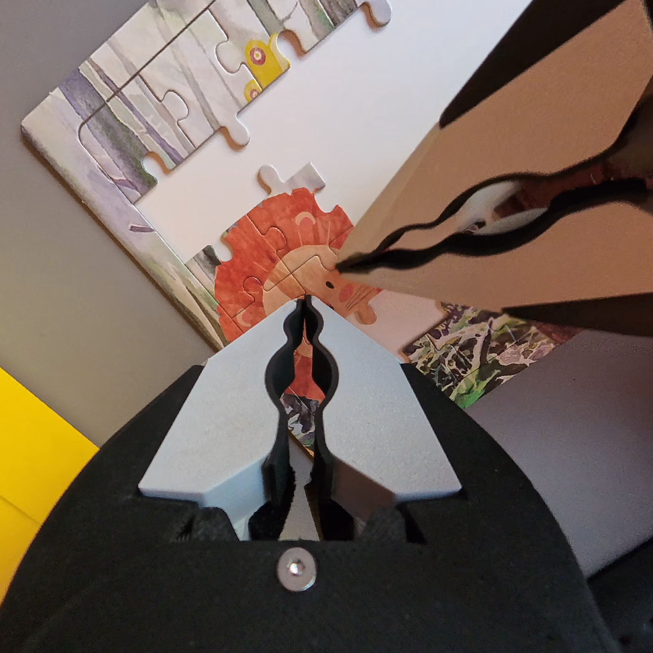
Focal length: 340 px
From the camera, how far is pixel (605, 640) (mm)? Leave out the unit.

48

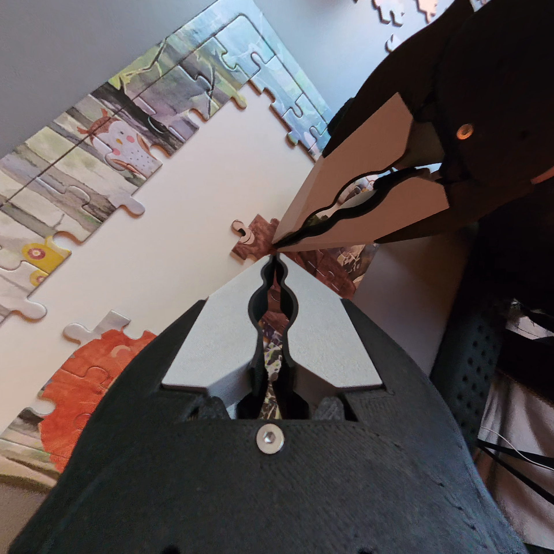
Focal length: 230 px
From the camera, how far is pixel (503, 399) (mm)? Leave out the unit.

339

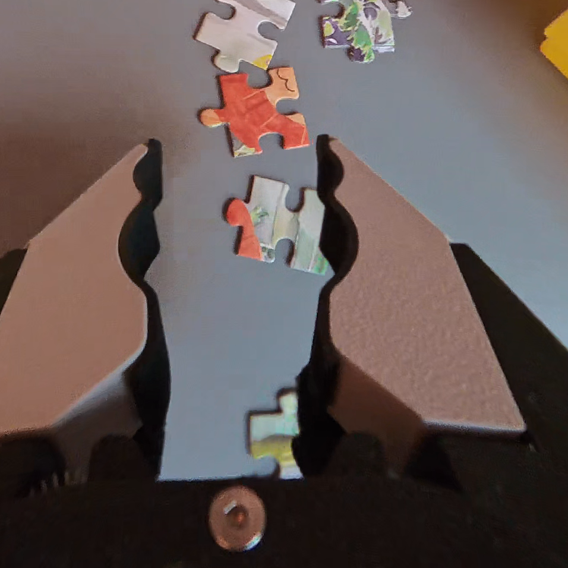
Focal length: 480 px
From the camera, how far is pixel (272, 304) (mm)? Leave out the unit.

183

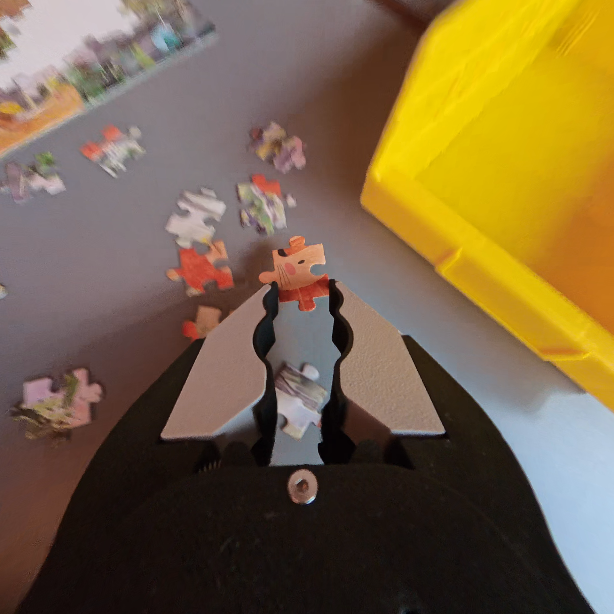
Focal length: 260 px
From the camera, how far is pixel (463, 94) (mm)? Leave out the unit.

154

